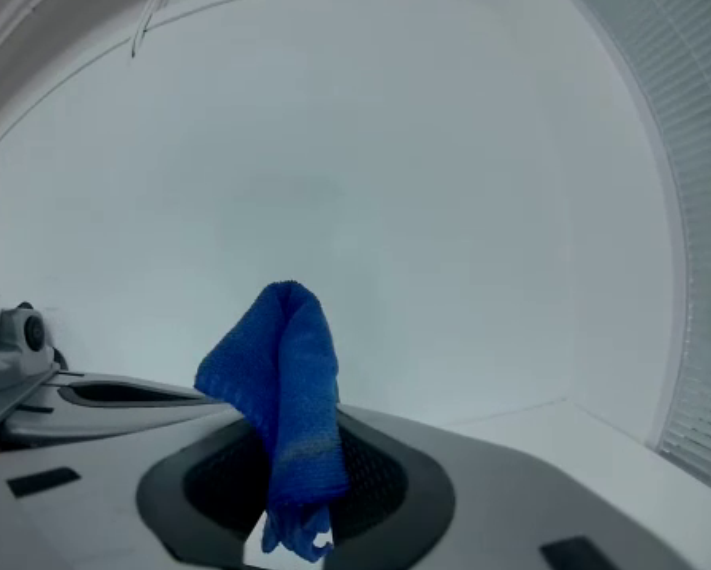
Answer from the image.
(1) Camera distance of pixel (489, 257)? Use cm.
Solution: About 53cm.
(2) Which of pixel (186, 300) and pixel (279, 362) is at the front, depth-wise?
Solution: Pixel (279, 362).
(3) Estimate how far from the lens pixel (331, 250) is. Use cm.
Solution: About 50cm.
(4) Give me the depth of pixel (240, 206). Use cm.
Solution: About 47cm.
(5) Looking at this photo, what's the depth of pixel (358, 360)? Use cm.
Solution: About 51cm.
